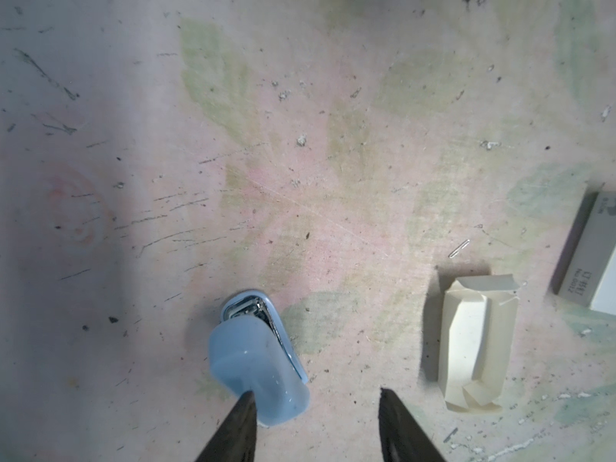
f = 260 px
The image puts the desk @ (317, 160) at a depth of 5.0 in.
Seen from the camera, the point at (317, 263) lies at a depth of 5.3 in.
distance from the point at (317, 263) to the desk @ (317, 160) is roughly 1.9 in
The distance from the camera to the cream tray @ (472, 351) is 5.6 in.
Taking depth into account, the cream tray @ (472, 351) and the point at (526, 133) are 4.3 in apart.
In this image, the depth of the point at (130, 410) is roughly 5.7 in.
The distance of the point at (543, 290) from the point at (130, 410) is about 9.5 in.
